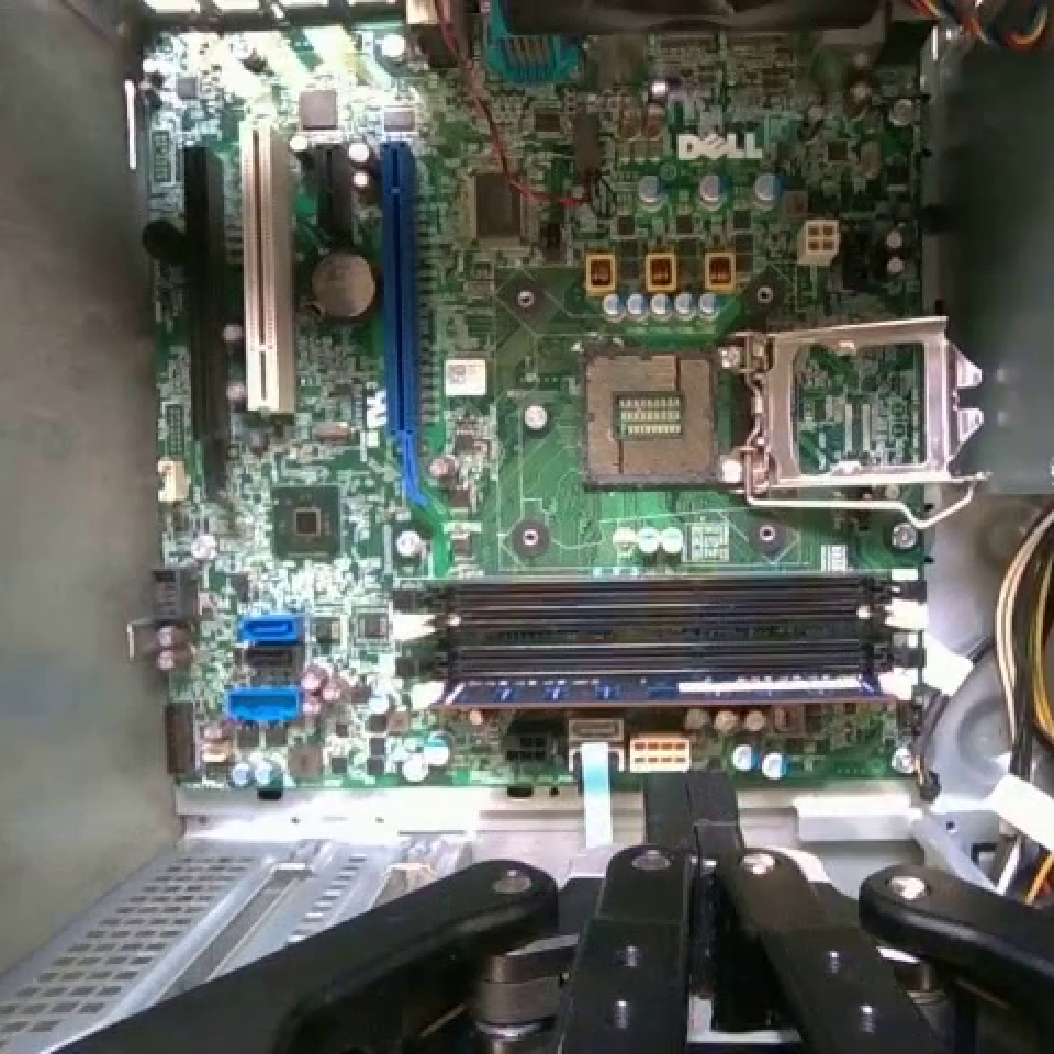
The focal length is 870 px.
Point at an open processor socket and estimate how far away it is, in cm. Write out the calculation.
Pixel: (657, 416)
Edges: (651, 352), (651, 486)
Apparent span = 486 - 352 = 134 px
Physical span ~ 4.2 cm
Depth = focal length * physical span / apparent span = 870 * 4.2 / 134 = 27.3 cm
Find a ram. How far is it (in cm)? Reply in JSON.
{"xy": [657, 688], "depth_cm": 25.9}
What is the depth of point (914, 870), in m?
0.114
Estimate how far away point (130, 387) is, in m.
0.267
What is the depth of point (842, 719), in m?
0.279
